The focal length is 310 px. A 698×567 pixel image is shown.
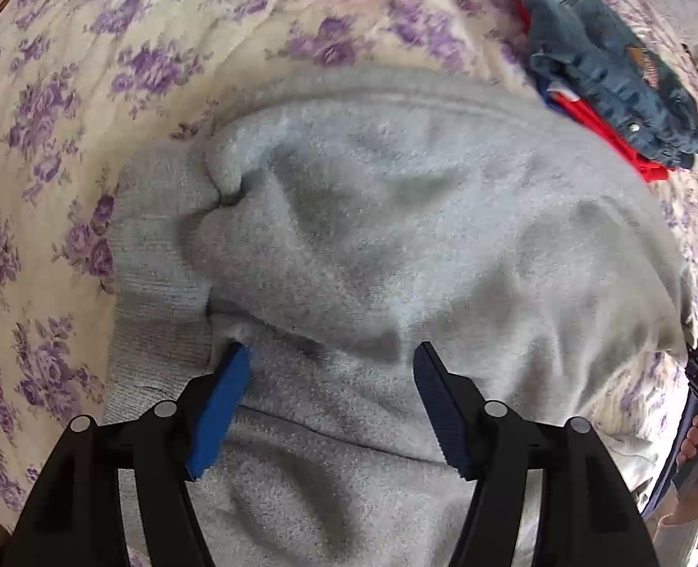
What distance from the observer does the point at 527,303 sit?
0.158 meters

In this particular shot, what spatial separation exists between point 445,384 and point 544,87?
0.797ft

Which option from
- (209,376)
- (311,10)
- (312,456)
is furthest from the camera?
(311,10)

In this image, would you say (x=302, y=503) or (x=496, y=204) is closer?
(x=302, y=503)

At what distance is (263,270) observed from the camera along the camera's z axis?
0.347ft

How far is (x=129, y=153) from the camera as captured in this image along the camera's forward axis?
0.117 m

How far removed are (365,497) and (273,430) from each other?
4.9cm

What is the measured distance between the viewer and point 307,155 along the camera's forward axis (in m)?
0.114

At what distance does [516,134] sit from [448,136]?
0.053 m

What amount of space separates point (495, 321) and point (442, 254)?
0.049 meters

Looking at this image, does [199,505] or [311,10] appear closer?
[199,505]

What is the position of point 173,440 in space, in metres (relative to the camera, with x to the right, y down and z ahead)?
(-0.044, 0.041, 0.063)

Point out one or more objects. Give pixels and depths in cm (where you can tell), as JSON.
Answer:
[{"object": "grey sweatpants", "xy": [409, 221], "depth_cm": 12.2}, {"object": "floral bedspread", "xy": [31, 191]}, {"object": "ribbed waistband", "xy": [156, 262], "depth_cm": 10.2}]

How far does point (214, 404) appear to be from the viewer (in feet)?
0.256

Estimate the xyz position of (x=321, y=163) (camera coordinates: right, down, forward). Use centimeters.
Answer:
(-1.0, -4.7, 11.5)

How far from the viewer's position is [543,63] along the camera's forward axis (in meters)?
0.155

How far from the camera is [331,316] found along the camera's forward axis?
11.3 centimetres

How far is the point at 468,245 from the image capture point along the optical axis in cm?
14.3
